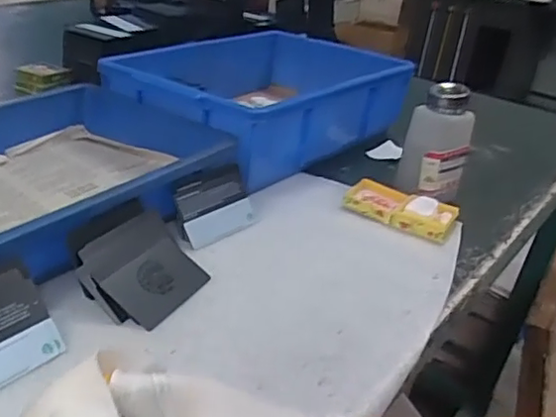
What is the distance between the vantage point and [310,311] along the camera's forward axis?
1.547 feet

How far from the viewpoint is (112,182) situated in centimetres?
61.3

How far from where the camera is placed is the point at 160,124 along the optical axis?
634 mm

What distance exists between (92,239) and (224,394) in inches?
9.78

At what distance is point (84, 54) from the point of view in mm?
774

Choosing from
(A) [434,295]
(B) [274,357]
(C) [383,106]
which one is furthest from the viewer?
(C) [383,106]

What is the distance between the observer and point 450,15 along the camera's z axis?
273.8cm

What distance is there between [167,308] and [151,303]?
0.014 metres

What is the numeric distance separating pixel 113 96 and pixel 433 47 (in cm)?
237.5

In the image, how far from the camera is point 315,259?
1.795 ft

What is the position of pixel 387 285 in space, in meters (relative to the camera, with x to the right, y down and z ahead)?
(0.093, 0.068, 0.522)

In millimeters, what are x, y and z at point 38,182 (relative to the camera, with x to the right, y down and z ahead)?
(-245, -26, 585)

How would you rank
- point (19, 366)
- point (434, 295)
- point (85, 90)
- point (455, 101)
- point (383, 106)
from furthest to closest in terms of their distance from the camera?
point (383, 106), point (85, 90), point (455, 101), point (434, 295), point (19, 366)

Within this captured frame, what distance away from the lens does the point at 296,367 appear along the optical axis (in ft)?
1.356

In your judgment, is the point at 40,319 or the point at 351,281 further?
the point at 351,281

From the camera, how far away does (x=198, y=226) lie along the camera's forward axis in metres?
0.535

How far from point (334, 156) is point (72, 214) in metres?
0.384

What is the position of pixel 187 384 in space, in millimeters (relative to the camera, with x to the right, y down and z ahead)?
(-38, 75, 245)

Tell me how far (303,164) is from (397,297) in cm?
23.8

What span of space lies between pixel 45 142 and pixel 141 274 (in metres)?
0.284

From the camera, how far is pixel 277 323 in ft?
1.479

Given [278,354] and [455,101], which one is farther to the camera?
[455,101]

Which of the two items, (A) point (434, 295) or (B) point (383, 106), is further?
(B) point (383, 106)
